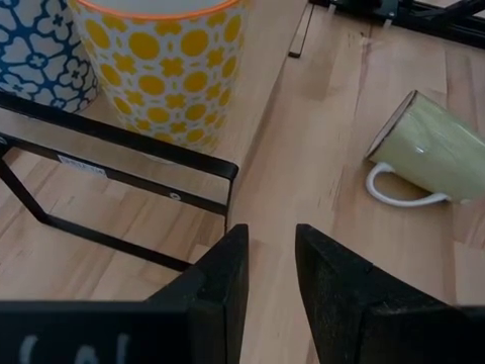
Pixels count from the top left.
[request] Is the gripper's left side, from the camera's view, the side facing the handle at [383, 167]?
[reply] No
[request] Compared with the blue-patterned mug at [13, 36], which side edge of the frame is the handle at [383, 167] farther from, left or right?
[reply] Left
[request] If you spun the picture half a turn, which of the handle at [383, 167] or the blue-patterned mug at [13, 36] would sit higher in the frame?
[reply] The handle
